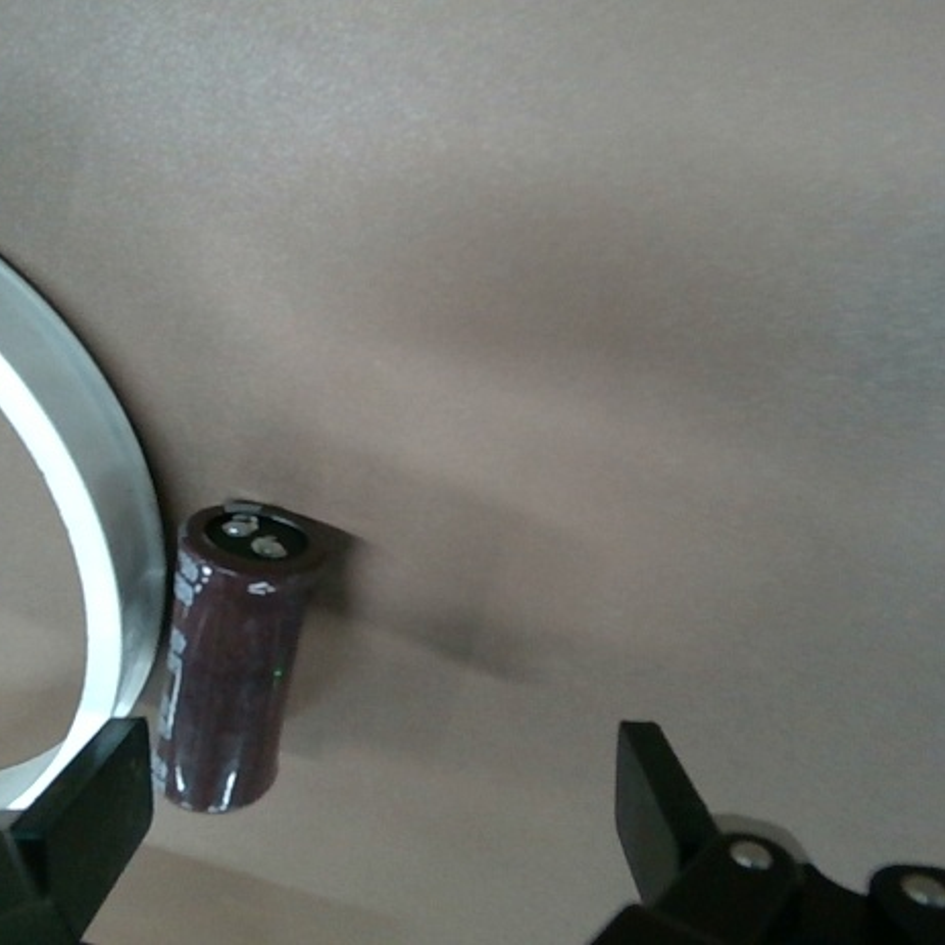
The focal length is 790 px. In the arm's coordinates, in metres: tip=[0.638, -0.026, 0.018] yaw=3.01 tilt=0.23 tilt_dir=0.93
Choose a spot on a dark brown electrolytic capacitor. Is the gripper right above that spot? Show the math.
Dark brown electrolytic capacitor: pixel (247, 558)
Going straight down, the gripper lands at: (401, 695)
Error right in the image ~ -0.025 m
Error up in the image ~ 0.044 m
Image right, in the arm's axes = (cos(yaw), sin(yaw)) = (cos(3.01), sin(3.01)) = (-0.991, 0.131)
Image up, in the arm's axes = (-sin(yaw), cos(yaw)) = (-0.131, -0.991)
Move = error right * image right + error up * image up = -0.025 * (-0.991, 0.131) + 0.044 * (-0.131, -0.991) = (0.019, -0.047) m
Target = tip + move = (0.638, -0.026) + (0.019, -0.047) = (0.657, -0.073) m
Distance to move = sqrt(0.019**2 + (-0.047)**2) = 0.051 m
Lined up (within 0.02 m)? 0.051 >= 0.02, so no
